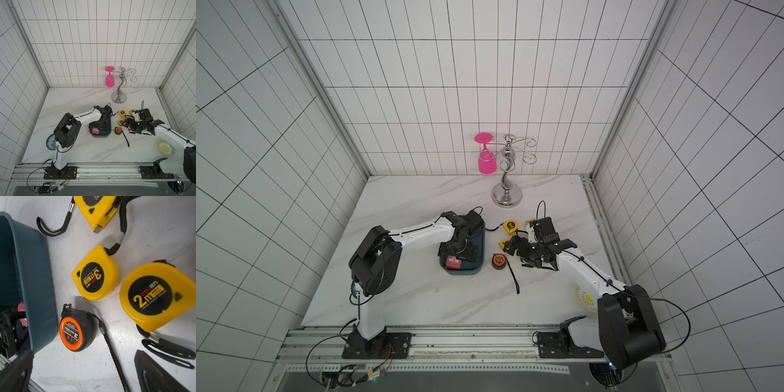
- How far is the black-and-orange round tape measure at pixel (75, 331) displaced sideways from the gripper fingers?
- 1.2 cm left
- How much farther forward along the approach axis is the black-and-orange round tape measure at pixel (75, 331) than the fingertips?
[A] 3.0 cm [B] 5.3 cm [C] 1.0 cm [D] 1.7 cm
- B
